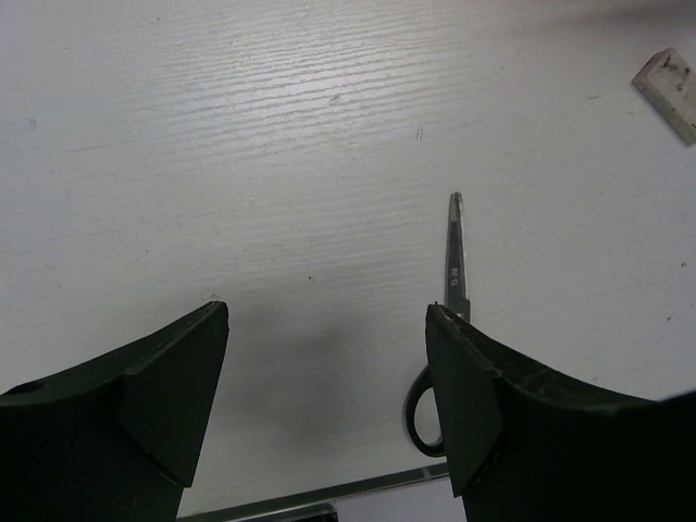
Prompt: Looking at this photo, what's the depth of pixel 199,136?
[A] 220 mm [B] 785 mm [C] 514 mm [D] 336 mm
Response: A

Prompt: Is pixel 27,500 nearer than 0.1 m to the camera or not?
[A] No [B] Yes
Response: B

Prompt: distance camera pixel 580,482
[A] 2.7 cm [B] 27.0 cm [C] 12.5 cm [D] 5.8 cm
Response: D

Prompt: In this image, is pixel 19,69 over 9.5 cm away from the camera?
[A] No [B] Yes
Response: B

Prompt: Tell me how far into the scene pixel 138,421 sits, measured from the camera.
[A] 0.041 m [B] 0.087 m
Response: B

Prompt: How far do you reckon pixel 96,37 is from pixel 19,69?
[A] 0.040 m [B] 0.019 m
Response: A

